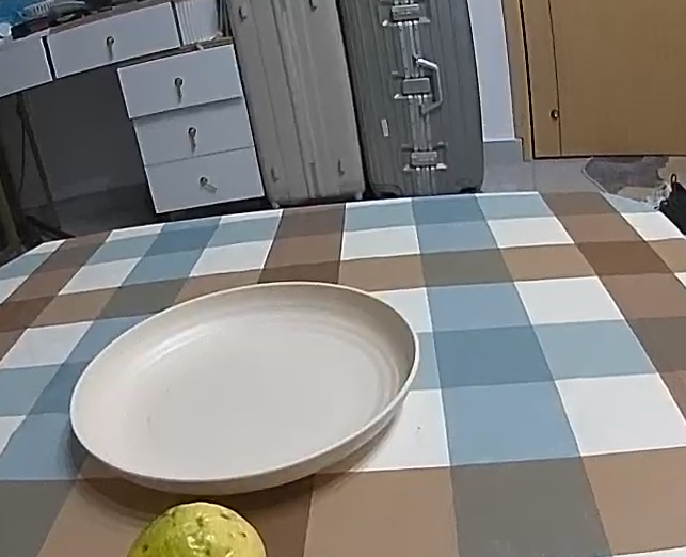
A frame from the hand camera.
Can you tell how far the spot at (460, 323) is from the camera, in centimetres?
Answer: 42.4
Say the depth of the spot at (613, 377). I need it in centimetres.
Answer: 34.9
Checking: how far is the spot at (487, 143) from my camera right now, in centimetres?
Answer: 232.6
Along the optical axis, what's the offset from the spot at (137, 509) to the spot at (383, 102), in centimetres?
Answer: 148.7
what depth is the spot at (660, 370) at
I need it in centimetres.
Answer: 34.9
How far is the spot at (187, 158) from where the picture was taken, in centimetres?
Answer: 189.0
